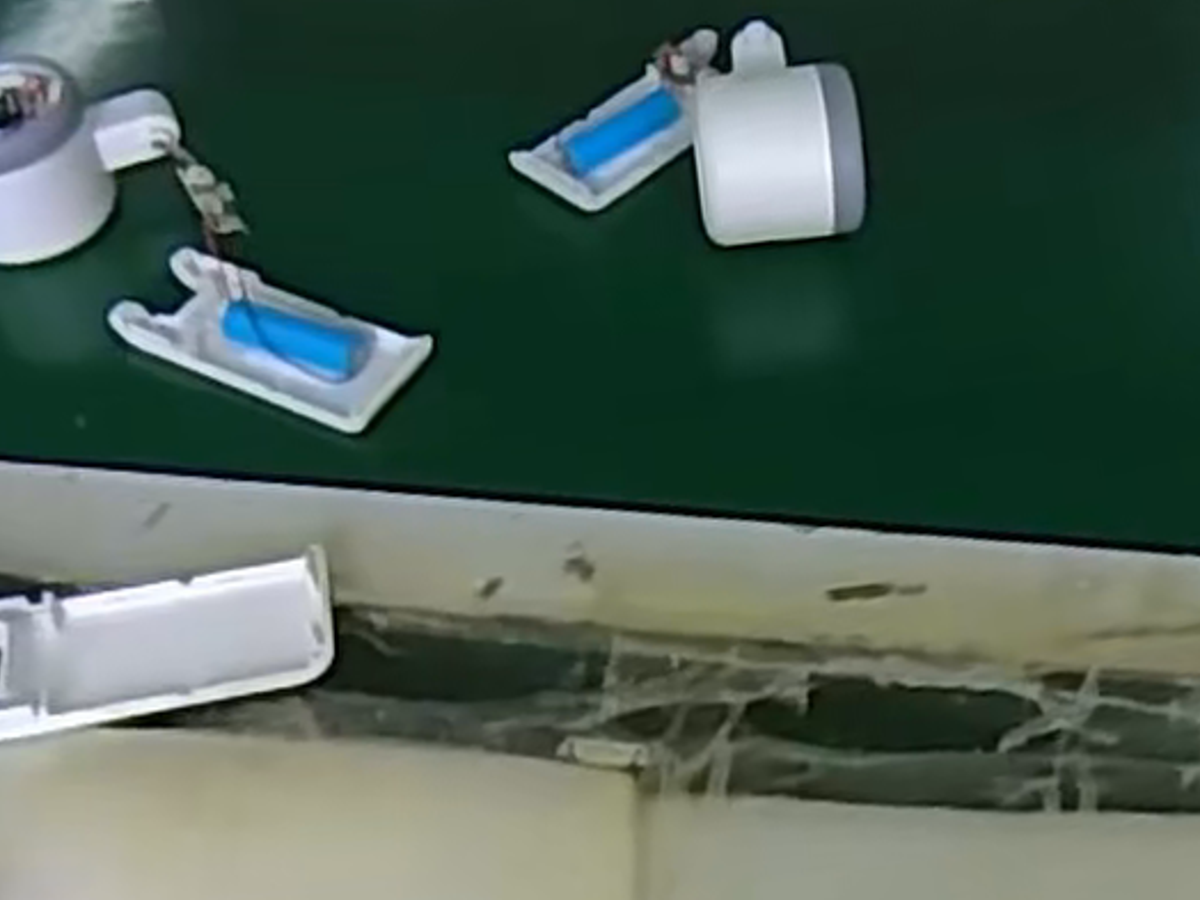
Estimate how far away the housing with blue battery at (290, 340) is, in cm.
54.2
